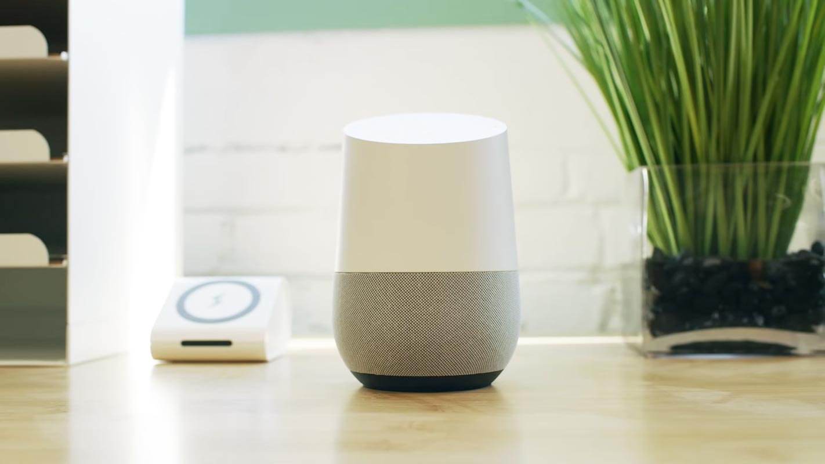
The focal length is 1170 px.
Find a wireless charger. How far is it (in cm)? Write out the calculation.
Location: (223, 320)
Edge pixels: (152, 330), (289, 311)
Size in pixels = sqrt((289 - 152)^2 + (330 - 311)^2) = 138 px
Actual size ≈ 9.6 cm
Distance = focal length * actual size / size in pixels = 1170 * 9.6 / 138 = 81.4 cm
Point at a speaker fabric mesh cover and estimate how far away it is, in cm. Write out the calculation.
Location: (426, 322)
Edge pixels: (334, 322), (519, 321)
Size in pixels = sqrt((519 - 334)^2 + (322 - 321)^2) = 185 px
Actual size ≈ 9.4 cm
Distance = focal length * actual size / size in pixels = 1170 * 9.4 / 185 = 59.4 cm
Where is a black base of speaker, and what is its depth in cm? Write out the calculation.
Location: (426, 383)
Edge pixels: (359, 381), (500, 372)
Size in pixels = sqrt((500 - 359)^2 + (381 - 372)^2) = 141 px
Actual size ≈ 7.4 cm
Distance = focal length * actual size / size in pixels = 1170 * 7.4 / 141 = 61.4 cm
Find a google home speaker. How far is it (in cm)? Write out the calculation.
Location: (426, 252)
Edge pixels: (426, 113), (426, 391)
Size in pixels = 391 - 113 = 278 px
Actual size ≈ 14.2 cm
Distance = focal length * actual size / size in pixels = 1170 * 14.2 / 278 = 59.8 cm
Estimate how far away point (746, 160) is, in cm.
78.6
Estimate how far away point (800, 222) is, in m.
0.78
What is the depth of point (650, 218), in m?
0.80
